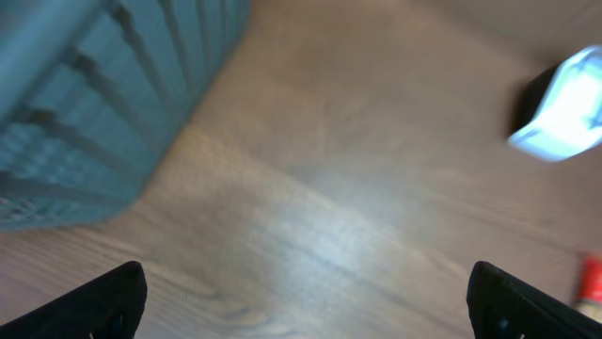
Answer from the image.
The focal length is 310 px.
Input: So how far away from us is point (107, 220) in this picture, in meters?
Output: ~0.359 meters
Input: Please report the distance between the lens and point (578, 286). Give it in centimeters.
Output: ~41.5 centimeters
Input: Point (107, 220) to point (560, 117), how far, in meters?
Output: ~0.593 meters
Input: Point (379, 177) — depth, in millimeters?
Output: ~415 millimeters
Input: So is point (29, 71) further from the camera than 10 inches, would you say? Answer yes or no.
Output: no
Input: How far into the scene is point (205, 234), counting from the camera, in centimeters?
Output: ~37.0 centimeters
